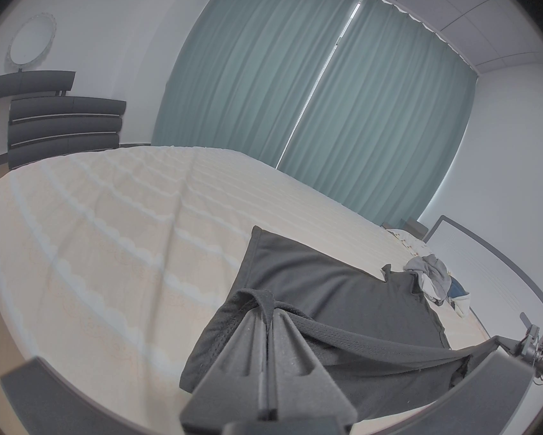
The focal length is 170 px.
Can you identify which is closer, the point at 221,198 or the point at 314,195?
the point at 221,198

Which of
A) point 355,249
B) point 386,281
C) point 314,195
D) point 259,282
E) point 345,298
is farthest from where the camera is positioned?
point 314,195

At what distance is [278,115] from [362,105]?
81.9cm

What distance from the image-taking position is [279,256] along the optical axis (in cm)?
27.5

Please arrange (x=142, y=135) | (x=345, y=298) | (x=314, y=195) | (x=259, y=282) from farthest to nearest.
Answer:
(x=142, y=135) → (x=314, y=195) → (x=345, y=298) → (x=259, y=282)

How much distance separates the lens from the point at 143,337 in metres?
0.092

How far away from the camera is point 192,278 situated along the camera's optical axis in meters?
0.170

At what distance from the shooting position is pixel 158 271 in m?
0.150

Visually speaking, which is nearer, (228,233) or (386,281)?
(228,233)

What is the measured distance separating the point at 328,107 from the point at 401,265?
145.2 centimetres

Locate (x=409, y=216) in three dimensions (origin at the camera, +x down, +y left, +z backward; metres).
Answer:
(-0.032, -1.609, -1.597)

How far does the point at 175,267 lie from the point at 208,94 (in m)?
1.988

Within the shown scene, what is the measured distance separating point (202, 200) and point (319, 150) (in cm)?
147.3

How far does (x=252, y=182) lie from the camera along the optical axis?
0.625 meters

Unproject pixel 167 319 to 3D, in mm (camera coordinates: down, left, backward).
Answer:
(92, 94, -118)

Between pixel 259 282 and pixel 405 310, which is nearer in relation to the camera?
pixel 259 282

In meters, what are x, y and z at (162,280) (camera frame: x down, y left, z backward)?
(0.066, 0.115, -0.146)

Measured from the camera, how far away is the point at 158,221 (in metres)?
0.217

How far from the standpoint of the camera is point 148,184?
290mm

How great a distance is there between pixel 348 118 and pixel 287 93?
0.626 m

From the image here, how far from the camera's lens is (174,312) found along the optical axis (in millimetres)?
128

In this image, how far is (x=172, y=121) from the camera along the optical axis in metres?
1.633

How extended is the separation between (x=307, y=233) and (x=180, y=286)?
1.112 feet
